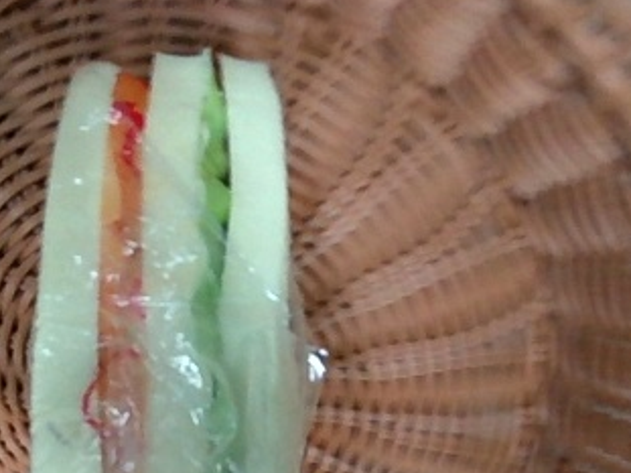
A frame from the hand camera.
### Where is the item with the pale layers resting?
in the brown basket

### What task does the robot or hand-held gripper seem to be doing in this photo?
It seems to be picking up or putting down a sandwich in a basket.

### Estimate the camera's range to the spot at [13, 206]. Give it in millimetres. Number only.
219

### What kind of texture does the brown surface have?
woven, like wicker

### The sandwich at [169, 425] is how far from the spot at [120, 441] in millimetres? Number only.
9

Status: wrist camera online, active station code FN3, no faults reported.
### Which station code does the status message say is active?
The active station code is FN3.

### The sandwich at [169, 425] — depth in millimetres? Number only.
137

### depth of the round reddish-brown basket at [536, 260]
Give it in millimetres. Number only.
214

